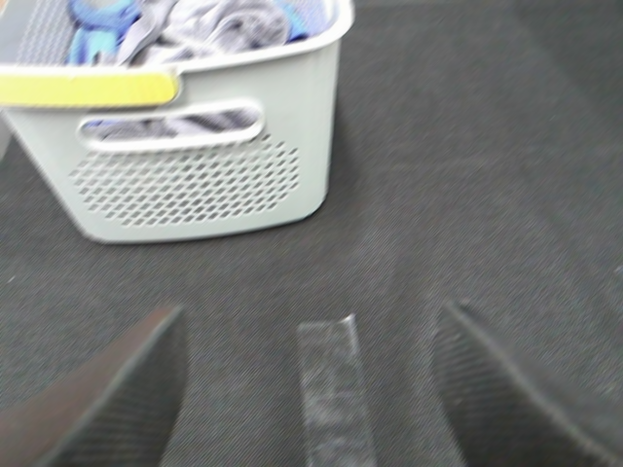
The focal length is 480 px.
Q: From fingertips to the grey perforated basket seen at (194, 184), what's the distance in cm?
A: about 27.3 centimetres
